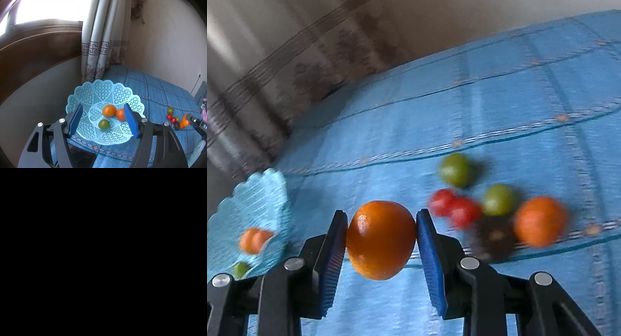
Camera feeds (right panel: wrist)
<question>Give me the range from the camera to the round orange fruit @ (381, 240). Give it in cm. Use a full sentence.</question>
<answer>The distance from the camera to the round orange fruit @ (381, 240) is 11.0 cm.</answer>
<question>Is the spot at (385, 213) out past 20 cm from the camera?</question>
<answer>No</answer>
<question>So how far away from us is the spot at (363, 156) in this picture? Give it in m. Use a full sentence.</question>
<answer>From the lens, the spot at (363, 156) is about 0.337 m away.</answer>
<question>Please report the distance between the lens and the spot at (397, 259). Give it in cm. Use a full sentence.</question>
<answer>The distance from the camera to the spot at (397, 259) is 11.4 cm.</answer>
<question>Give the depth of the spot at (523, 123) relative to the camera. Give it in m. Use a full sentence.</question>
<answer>Looking through the camera, the spot at (523, 123) is about 0.256 m away.</answer>
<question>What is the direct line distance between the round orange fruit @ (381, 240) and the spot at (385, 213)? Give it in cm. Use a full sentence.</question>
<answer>The Euclidean distance from the round orange fruit @ (381, 240) to the spot at (385, 213) measures 1.4 cm.</answer>
